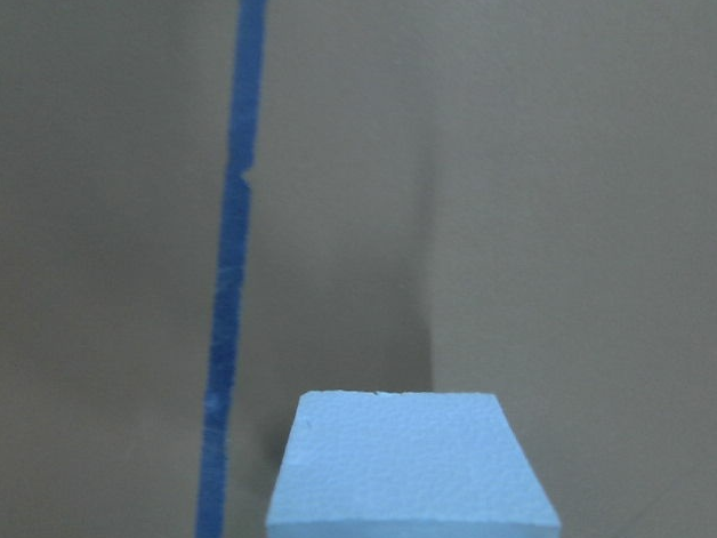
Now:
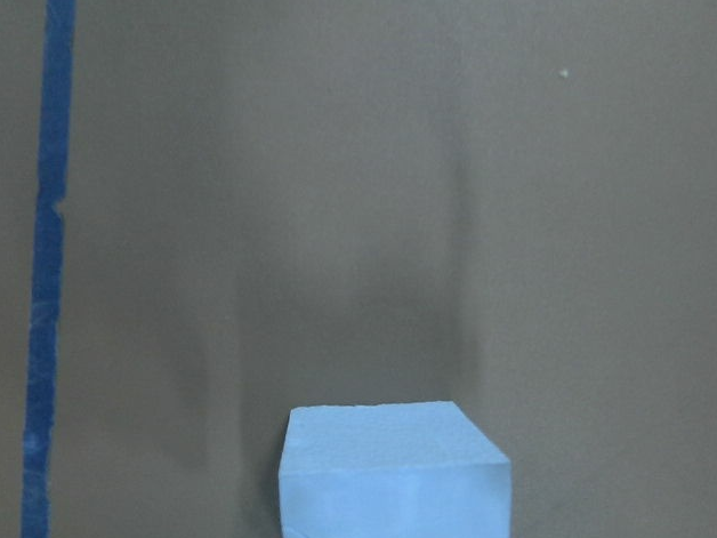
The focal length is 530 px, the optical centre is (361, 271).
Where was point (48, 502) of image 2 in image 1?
[226, 458]
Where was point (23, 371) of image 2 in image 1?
[207, 333]
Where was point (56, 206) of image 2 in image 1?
[244, 175]
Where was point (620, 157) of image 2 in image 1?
out of view
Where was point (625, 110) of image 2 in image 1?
out of view
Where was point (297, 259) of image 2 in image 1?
[468, 236]
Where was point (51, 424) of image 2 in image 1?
[232, 384]
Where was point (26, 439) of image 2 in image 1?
[208, 398]
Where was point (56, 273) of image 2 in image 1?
[242, 240]
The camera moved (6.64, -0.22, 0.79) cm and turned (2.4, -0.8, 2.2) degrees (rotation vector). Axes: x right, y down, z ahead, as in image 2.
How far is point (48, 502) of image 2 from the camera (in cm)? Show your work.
In image 1: (226, 458)
Lens distortion: small
Without the rotation = (226, 458) rotated by (-2.4, 0.8, -2.2) degrees = (240, 488)
Shift in x = 240 - 48 = 192 px
Pixels from centre = 240 - 361 = -121 px
Depth = (focal length * move right - pixels from centre * move ahead) / shift = (530 * 6.64 - (-121) * 0.79) / 192 = (3519.2 - (-95.59)) / 192 = 3614.79 / 192 = 18.8 cm
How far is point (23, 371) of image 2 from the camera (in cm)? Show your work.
In image 1: (207, 333)
Lens distortion: small
Without the rotation = (207, 333) rotated by (-2.4, 0.8, -2.2) degrees = (217, 361)
Shift in x = 217 - 23 = 194 px
Pixels from centre = 217 - 361 = -144 px
Depth = (focal length * move right - pixels from centre * move ahead) / shift = (530 * 6.64 - (-144) * 0.79) / 194 = (3519.2 - (-113.76)) / 194 = 3632.96 / 194 = 18.7 cm
